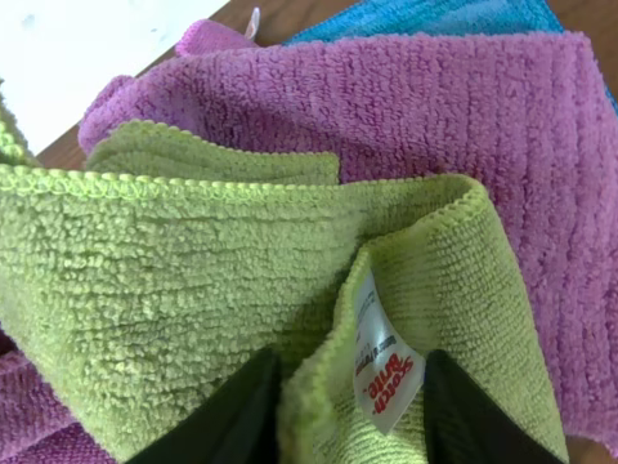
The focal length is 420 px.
Prompt: How far apart are the fingertips and the white care label @ (389, 366)? No need to be exact. Don't use digits.
Response: Thirteen millimetres.

Prompt: by how far is the ribbed green cloth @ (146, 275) above or below the gripper axis in the wrist cam image
No need to be exact. Don't use digits.
Response: Up by thirty millimetres.

Prompt: The ribbed green cloth sideways from the fingers: how far? No need to be exact. Don't use digits.
Response: Left by thirty-nine millimetres.

